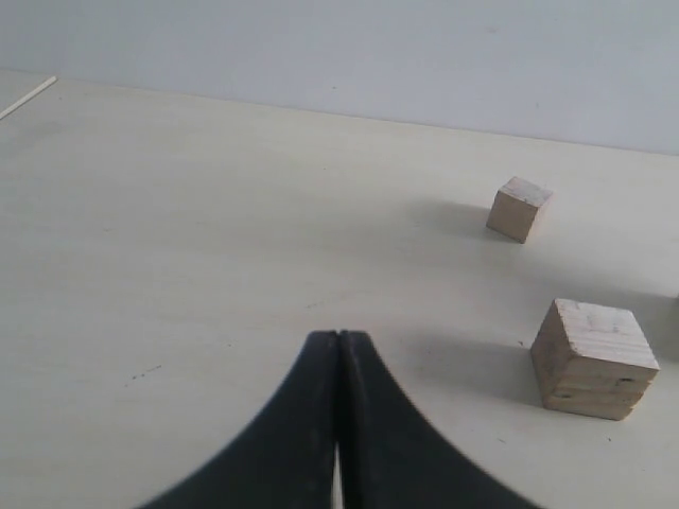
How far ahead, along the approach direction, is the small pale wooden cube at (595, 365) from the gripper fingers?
15.6 centimeters
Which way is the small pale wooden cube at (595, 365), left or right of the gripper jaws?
right
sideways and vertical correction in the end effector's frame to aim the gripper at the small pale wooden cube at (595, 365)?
right: 14.7 centimeters and down: 10.7 centimeters
